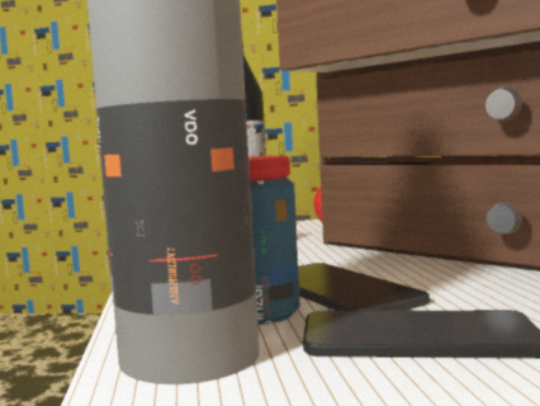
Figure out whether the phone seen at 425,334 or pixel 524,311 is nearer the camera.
the phone seen at 425,334
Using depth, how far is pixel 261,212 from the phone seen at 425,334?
about 5 inches
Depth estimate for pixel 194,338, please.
about 13 inches
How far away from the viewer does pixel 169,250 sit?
about 13 inches
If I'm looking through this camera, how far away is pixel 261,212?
about 16 inches
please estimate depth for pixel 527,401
about 12 inches
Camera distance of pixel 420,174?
about 23 inches
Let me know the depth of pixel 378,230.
about 25 inches
